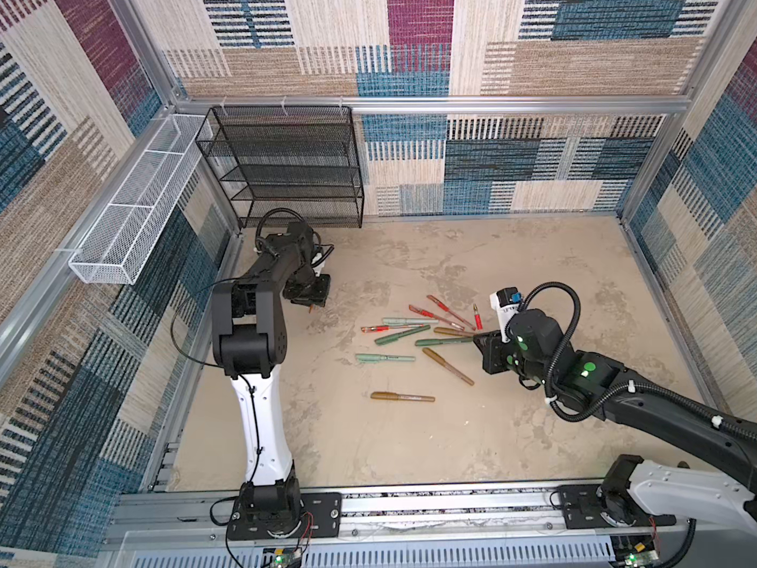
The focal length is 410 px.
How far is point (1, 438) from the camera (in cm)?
55.9
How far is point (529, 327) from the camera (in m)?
0.601
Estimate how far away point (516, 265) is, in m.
1.119
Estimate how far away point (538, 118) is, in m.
1.026
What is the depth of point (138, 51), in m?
0.838
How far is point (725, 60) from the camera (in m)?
0.861
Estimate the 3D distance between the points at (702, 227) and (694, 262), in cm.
8.7
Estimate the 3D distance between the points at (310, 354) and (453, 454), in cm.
39.3
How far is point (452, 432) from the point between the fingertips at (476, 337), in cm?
21.0
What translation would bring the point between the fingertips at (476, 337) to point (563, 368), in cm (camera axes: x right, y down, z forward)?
10.2, 0.8, -20.0
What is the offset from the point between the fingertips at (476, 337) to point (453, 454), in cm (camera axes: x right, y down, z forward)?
-4.4, 23.6, 1.0
